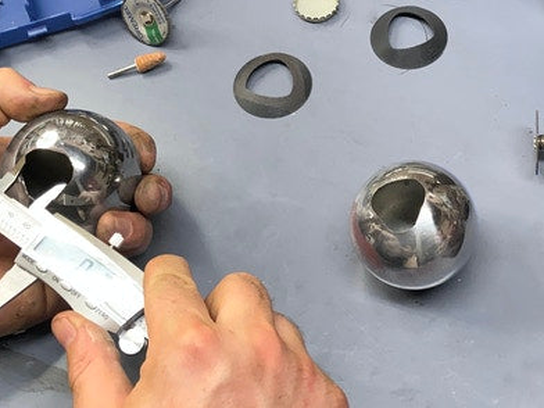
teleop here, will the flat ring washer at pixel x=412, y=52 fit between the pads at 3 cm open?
no
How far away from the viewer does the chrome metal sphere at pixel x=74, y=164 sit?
75.2 cm
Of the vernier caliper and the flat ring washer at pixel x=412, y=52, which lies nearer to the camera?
the vernier caliper
